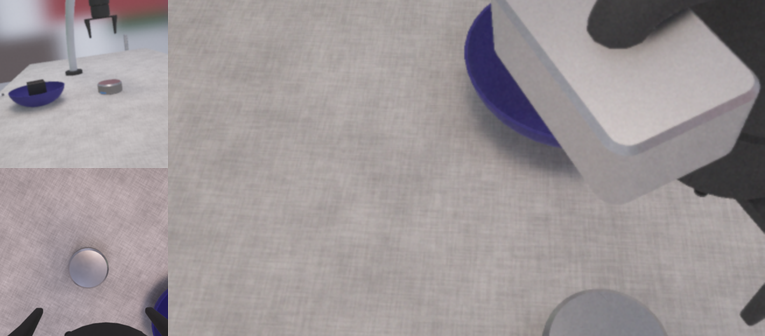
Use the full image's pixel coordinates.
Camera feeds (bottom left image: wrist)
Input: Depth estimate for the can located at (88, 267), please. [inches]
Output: 11.3
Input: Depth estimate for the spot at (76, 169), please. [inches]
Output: 11.8
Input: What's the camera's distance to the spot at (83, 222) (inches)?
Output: 12.3
